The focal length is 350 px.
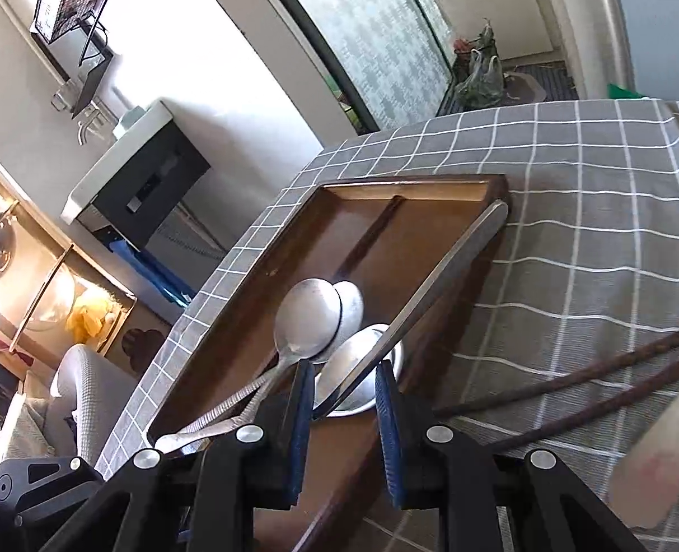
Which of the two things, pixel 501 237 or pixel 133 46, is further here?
pixel 133 46

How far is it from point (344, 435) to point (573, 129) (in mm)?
288

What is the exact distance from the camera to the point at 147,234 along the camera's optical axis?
79.8 centimetres

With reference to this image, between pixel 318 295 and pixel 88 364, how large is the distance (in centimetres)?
71.9

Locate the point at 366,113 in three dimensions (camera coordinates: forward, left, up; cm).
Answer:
(88.8, -7.6, 45.6)

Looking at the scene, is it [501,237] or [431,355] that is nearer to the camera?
[431,355]

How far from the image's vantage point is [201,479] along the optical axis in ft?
0.204

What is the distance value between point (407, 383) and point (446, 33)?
193.5 centimetres

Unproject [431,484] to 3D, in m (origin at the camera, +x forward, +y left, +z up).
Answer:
(0.067, -0.021, -0.048)

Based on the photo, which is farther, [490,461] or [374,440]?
[374,440]

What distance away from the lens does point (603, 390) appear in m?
0.114

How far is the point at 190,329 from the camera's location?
1.078ft

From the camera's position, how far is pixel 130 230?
758 mm

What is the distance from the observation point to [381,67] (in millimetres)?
949

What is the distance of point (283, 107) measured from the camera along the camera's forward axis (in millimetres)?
640

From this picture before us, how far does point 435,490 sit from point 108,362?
2.950 feet

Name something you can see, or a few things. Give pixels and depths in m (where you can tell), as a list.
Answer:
- steel server [675, 433]
- brown wooden tray [401, 198]: 0.260 m
- long steel utensil handle [434, 283]

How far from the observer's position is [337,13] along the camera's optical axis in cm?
77.8
